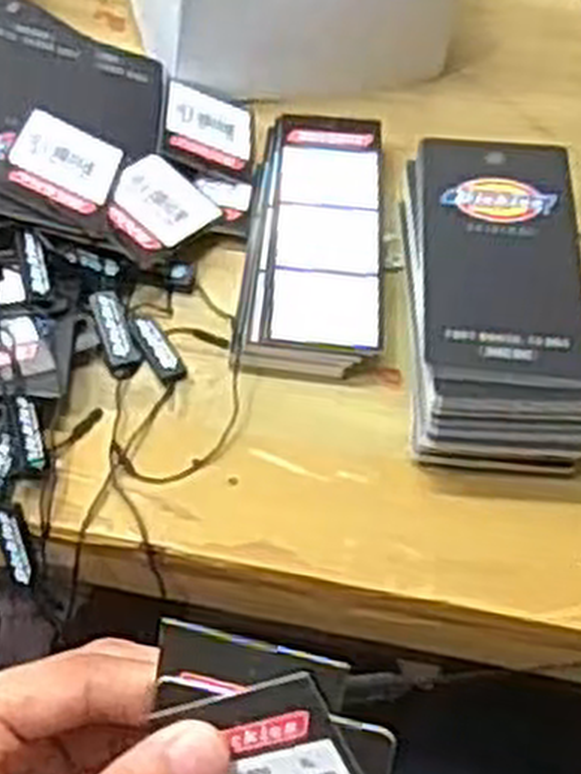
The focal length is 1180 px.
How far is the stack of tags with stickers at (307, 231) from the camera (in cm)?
41.6
